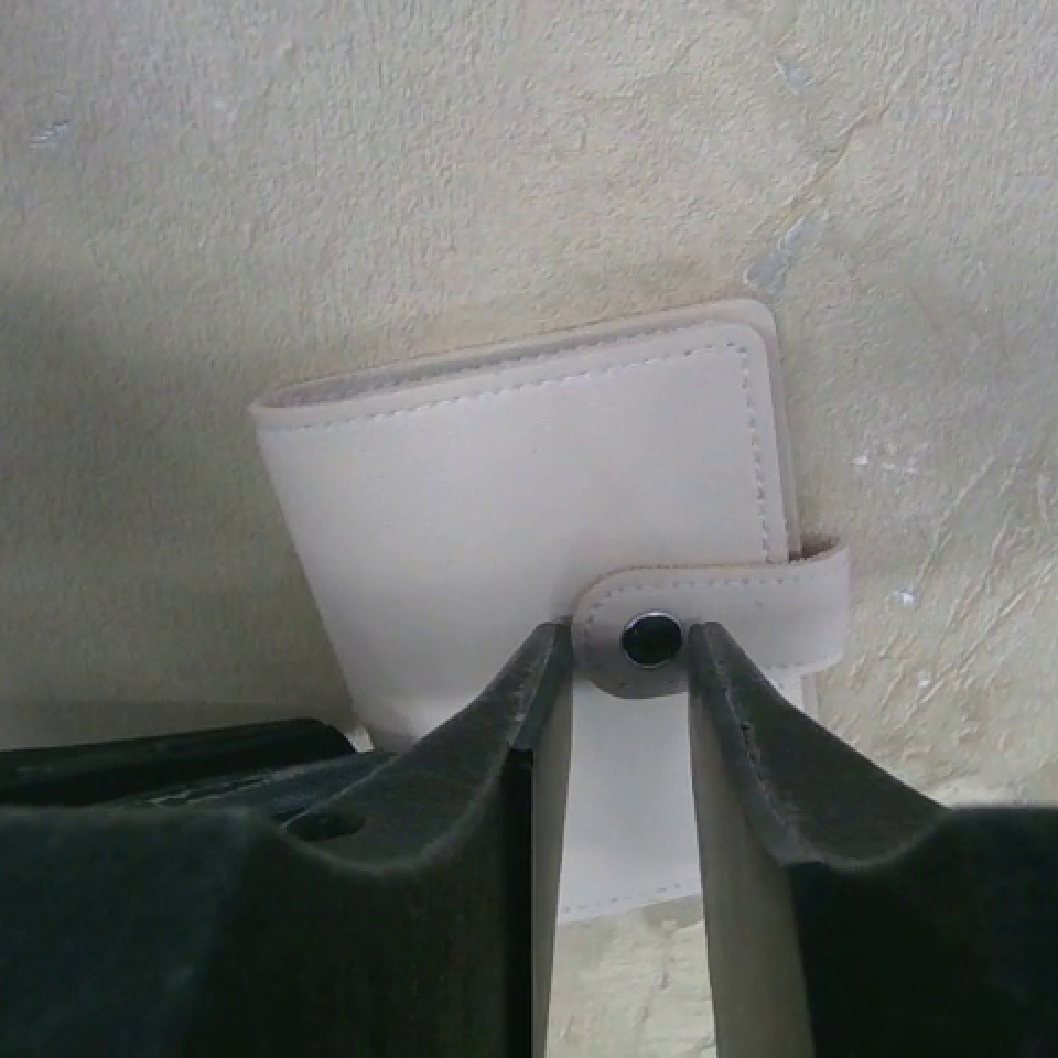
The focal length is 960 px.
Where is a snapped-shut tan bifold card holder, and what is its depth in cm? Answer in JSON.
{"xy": [527, 483], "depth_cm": 14.2}
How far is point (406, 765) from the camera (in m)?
0.090
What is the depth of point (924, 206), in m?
0.144
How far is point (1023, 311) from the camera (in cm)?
15.3
